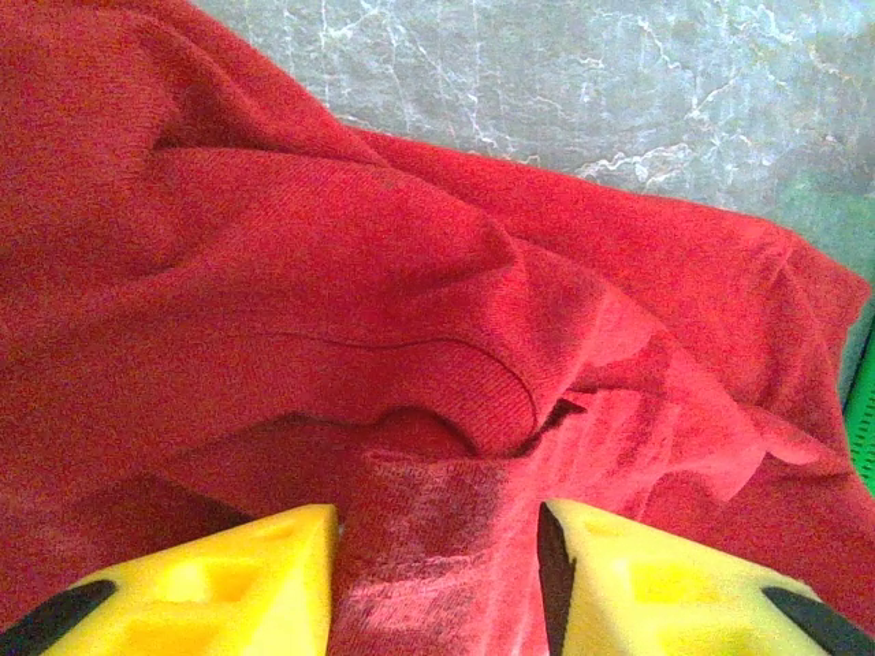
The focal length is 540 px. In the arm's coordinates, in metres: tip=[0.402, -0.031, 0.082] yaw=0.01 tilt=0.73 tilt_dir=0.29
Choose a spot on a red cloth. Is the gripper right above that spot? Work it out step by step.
Red cloth: pixel (271, 308)
Where the gripper would land: (437, 528)
Gap right in the image ~ -0.008 m
Gap up in the image ~ 0.034 m
Image right, in the arm's axes = (cos(yaw), sin(yaw)) = (cos(0.01), sin(0.01)) = (1.000, 0.010)
Image up, in the arm's axes = (-sin(yaw), cos(yaw)) = (-0.010, 1.000)
Move = gap right * image right + gap up * image up = -0.008 * (1.000, 0.010) + 0.034 * (-0.010, 1.000) = (-0.008, 0.034) m
Target = tip + move = (0.402, -0.031) + (-0.008, 0.034) = (0.394, 0.003) m
Distance to move = sqrt((-0.008)**2 + 0.034**2) = 0.035 m
Lined up (within 0.02 m)? 0.035 >= 0.02, so no
